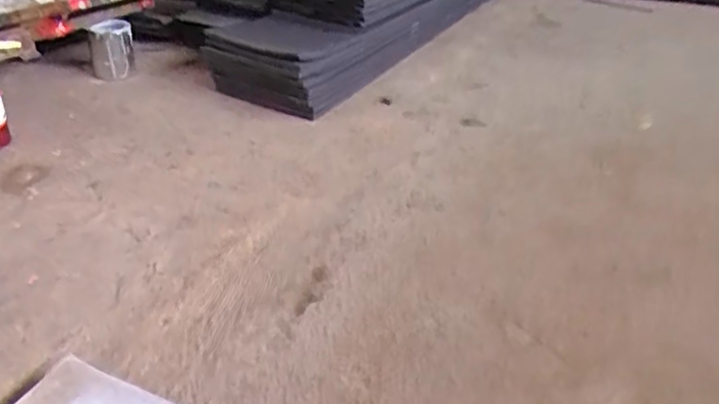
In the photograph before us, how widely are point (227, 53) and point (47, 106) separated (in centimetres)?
41.2

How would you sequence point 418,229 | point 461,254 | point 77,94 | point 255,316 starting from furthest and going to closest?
point 77,94 > point 418,229 > point 461,254 > point 255,316

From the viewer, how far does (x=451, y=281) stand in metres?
0.86

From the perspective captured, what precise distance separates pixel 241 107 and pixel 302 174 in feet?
0.80

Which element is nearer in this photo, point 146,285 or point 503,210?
point 146,285

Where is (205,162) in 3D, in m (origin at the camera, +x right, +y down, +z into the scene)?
(-0.293, -0.074, 1.155)

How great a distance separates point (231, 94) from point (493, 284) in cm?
80.0

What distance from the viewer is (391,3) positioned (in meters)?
1.32

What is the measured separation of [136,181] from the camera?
1.07 m

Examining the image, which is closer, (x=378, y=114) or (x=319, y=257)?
(x=319, y=257)

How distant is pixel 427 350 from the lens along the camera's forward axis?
797mm

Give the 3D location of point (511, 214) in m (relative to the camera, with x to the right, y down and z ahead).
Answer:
(0.254, 0.022, 1.045)

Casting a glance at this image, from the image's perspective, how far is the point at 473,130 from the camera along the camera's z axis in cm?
130.3

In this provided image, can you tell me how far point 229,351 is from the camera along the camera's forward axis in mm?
801

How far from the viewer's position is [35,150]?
1.17 m

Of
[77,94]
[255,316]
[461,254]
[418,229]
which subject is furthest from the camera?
[77,94]

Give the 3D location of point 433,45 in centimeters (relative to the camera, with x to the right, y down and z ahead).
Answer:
(18.7, -39.9, 159.7)

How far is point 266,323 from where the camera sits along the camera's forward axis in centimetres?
83.1

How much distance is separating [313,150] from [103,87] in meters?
0.56

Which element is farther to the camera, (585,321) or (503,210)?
(503,210)

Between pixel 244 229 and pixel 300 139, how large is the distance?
11.26 inches

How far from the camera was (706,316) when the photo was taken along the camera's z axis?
0.82 metres

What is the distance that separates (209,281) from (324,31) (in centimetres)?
61.2
